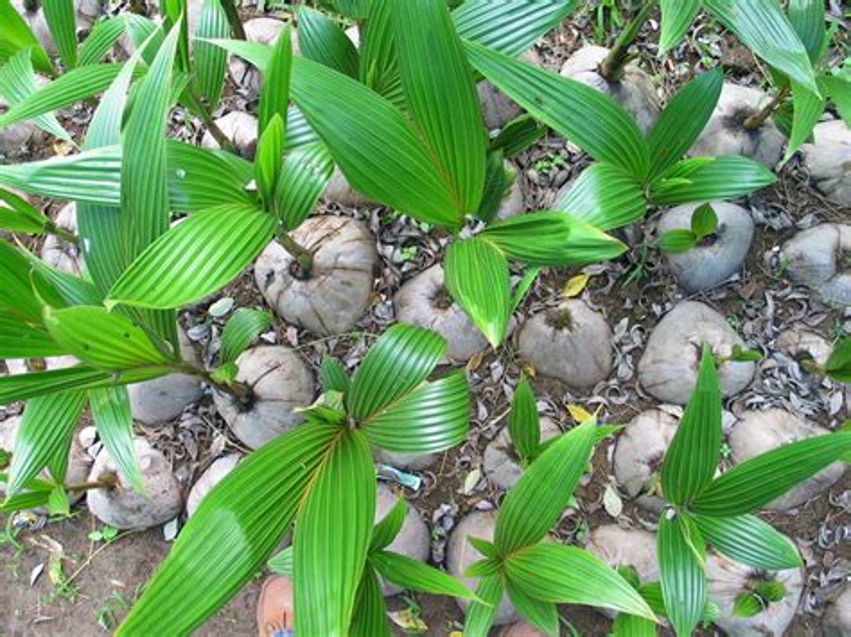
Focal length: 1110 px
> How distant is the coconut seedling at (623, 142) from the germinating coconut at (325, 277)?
2 feet
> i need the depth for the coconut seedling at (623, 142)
6 feet
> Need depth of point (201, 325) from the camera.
7 feet
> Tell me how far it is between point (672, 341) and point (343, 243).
2 feet
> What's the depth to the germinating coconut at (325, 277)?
7 feet
